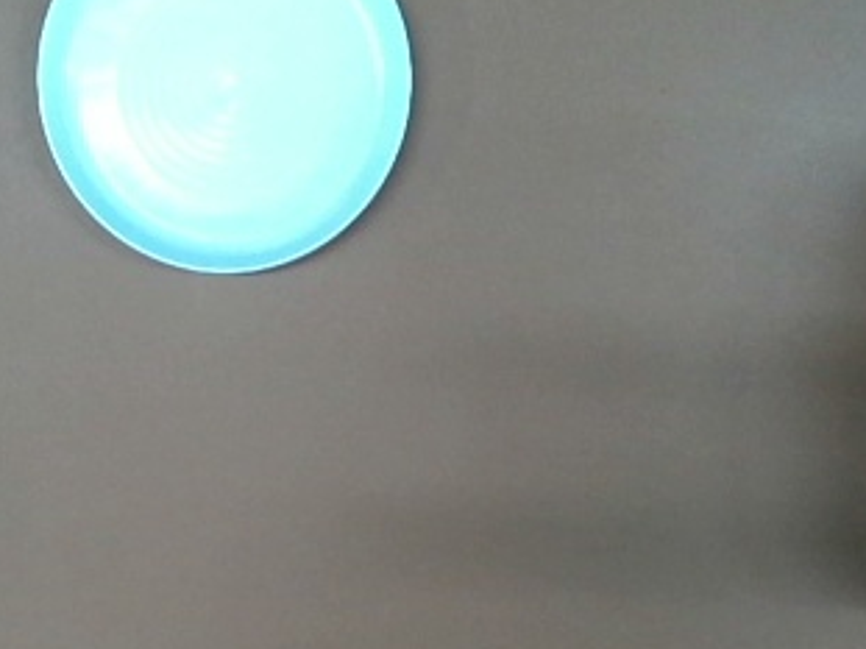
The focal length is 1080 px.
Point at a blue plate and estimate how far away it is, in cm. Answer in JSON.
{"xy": [224, 76], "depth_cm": 54.6}
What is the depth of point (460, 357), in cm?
57.7
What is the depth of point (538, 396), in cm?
58.1
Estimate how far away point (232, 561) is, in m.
0.602
